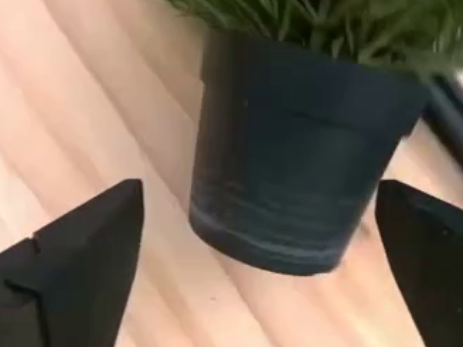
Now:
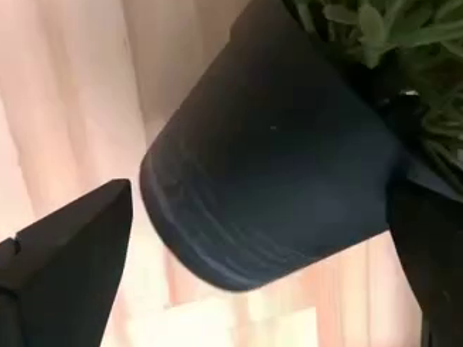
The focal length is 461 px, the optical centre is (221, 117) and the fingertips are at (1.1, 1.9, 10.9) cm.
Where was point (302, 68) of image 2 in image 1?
[256, 52]
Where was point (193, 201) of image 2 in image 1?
[228, 200]
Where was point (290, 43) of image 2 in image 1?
[239, 42]
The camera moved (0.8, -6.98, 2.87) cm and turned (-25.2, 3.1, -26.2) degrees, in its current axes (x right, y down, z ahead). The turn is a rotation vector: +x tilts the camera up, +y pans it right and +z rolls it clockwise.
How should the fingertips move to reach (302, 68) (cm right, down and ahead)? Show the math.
In image 1: (256, 52)
Lens distortion: small
Without the rotation = (256, 52) rotated by (25.2, -3.1, 26.2) degrees = (316, -154)
Shift in y = -154 - 68 = -222 px
Pixels from centre = -154 - 117 = -271 px
Depth = (focal length * move down - pixels from centre * move ahead) / shift = (461 * (-6.98) - (-271) * 2.87) / (-222) = (-3217.78 - (-777.77)) / (-222) = -2440.01 / (-222) = 11.0 cm
Right of the camera = (x - centre x) * depth / focal length = (302 - 221) * 11.0 / 461 = 1.9 cm
Down from the camera = (y - centre y) * depth / focal length = (68 - 117) * 11.0 / 461 = -1.2 cm
Offset = (right, down, depth) - fingertips = (1.9, -1.2, 11.0) - (1.1, 1.9, 10.9) = (0.8, -3.1, 0.1) cm
Between the fingers? no
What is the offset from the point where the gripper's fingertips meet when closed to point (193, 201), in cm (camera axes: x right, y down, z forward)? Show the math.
In image 1: (228, 200)
Lens distortion: small
Without the rotation = (228, 200) rotated by (25.2, -3.1, 26.2) degrees = (212, -11)
Shift in y = -11 - 201 = -212 px
Pixels from centre = -11 - 117 = -128 px
Depth = (focal length * move down - pixels from centre * move ahead) / shift = (461 * (-6.98) - (-128) * 2.87) / (-212) = (-3217.78 - (-367.36)) / (-212) = -2850.42 / (-212) = 13.4 cm
Right of the camera = (x - centre x) * depth / focal length = (193 - 221) * 13.4 / 461 = -0.8 cm
Down from the camera = (y - centre y) * depth / focal length = (201 - 117) * 13.4 / 461 = 2.4 cm
Offset = (right, down, depth) - fingertips = (-0.8, 2.4, 13.4) - (1.1, 1.9, 10.9) = (-1.9, 0.5, 2.5) cm
Between the fingers? no
